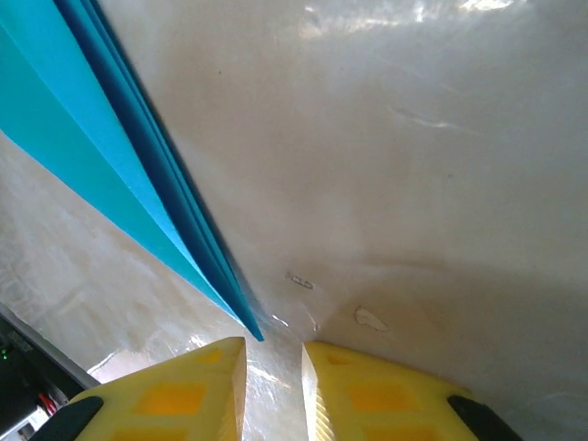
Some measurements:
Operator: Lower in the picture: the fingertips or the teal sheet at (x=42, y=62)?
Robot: The fingertips.
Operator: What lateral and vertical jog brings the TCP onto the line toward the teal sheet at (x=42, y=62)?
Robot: Left 2.6 inches, then up 2.5 inches.
